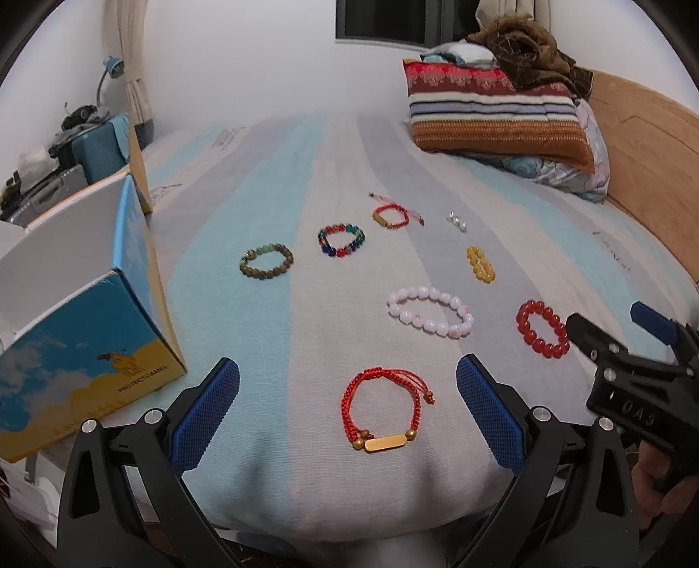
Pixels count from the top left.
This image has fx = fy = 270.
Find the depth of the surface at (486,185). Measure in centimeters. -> 56.2 cm.
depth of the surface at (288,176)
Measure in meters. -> 0.530 m.
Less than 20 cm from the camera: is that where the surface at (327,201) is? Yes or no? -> No.
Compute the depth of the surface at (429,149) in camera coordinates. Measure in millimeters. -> 796 mm.
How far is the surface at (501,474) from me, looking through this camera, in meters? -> 0.132 m.
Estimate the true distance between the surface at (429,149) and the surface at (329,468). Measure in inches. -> 36.3 in.
